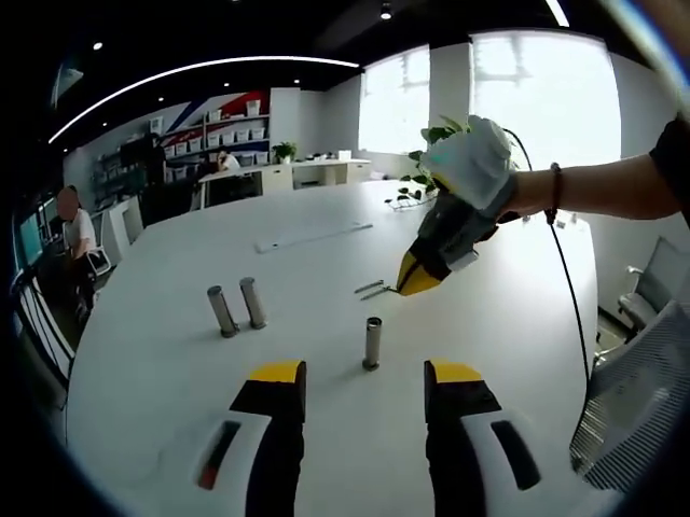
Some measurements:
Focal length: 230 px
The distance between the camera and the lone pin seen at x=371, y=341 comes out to 0.2 metres.
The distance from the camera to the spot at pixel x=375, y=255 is 0.4 metres.
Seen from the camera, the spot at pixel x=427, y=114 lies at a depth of 2.6 metres.
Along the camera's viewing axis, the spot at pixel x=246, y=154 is 4.1 metres out.
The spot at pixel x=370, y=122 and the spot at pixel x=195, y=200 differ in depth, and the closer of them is the spot at pixel x=195, y=200.
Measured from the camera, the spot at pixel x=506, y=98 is 1.6 metres away.
